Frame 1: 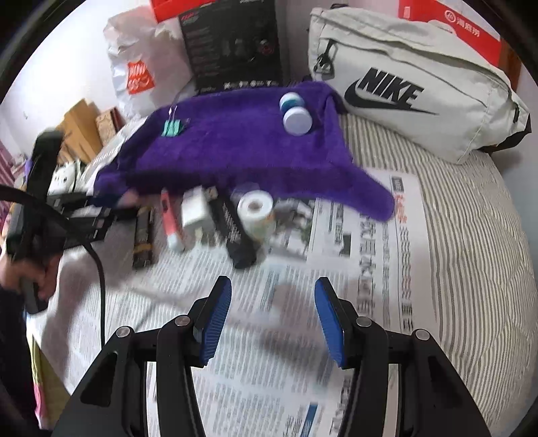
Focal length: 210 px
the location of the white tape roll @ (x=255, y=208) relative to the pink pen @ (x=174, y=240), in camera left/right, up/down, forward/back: 3 inches right, 1 inch up and 0 inches back
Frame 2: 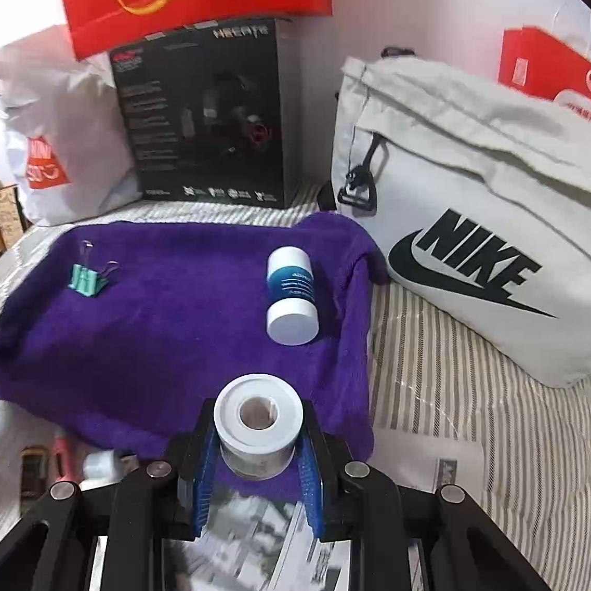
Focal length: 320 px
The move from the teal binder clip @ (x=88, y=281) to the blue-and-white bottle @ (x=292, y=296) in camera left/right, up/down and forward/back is 8 inches right, 1 inch down and 3 inches back.
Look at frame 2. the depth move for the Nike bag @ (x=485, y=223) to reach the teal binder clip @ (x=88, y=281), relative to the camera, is farther
